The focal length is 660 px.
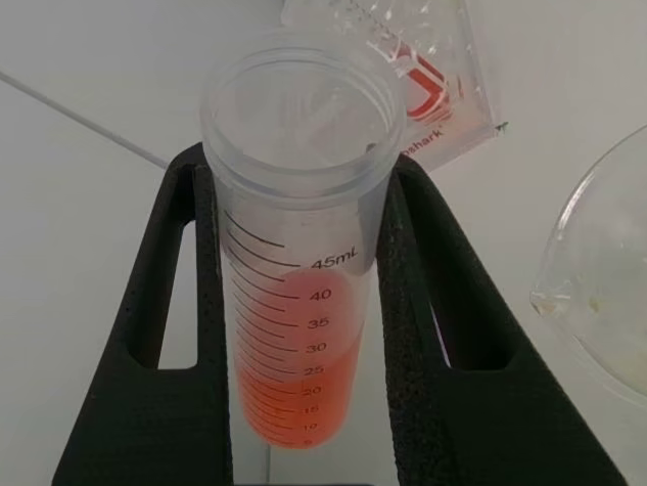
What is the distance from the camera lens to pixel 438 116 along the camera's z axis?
355 mm

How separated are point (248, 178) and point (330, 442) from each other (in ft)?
1.001

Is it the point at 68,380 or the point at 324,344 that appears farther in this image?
the point at 68,380

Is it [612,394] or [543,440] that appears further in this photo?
[612,394]

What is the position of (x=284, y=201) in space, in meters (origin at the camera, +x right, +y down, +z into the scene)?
(-0.007, -0.007, 0.106)

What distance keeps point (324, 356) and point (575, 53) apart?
27.0 centimetres

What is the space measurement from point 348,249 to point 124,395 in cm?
5.4

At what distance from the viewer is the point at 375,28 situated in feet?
1.069

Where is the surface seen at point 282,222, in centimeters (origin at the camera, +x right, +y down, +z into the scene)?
(-0.7, -0.3, 11.1)

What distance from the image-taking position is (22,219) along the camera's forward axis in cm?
33.8

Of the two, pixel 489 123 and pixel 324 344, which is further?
pixel 489 123

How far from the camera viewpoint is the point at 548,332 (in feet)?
1.015

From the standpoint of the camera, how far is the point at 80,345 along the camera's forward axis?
33.7 cm

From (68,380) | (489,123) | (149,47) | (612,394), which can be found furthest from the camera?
(149,47)

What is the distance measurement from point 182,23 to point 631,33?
0.302 m

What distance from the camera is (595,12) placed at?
13.71 inches

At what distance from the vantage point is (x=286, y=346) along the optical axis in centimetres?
13.8

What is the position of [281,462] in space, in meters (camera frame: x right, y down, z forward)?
(-0.026, 0.129, 0.399)

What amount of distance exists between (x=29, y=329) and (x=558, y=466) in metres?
0.301

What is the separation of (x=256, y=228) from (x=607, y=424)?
8.61 inches

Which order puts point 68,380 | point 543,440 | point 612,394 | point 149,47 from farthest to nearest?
point 149,47
point 68,380
point 612,394
point 543,440

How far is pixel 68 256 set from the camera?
0.351 m

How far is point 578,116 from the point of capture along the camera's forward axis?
336mm
